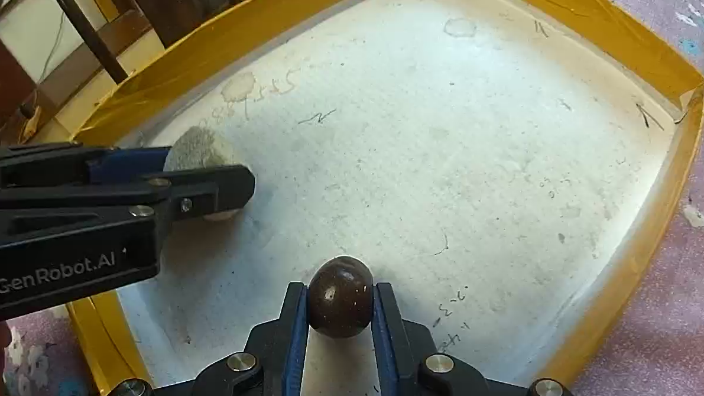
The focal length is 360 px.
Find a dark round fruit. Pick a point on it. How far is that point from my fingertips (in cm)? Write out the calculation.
Where the fingertips would meet: pixel (338, 299), depth ≈ 12.9 cm
Dark round fruit: pixel (341, 297), depth ≈ 11.2 cm
Ahead = object depth − fingertip depth = 11.2 − 12.9 = -1.7 cm
Right of the fingertips ≈ 0.1 cm
Down from the fingertips ≈ -0.5 cm
Distance = √(ahead² + right² + down²) = √((-1.7)² + 0.1² + (-0.5)²) = 1.8 cm
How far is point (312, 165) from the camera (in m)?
0.173
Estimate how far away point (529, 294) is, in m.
0.128
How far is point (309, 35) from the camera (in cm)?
22.4
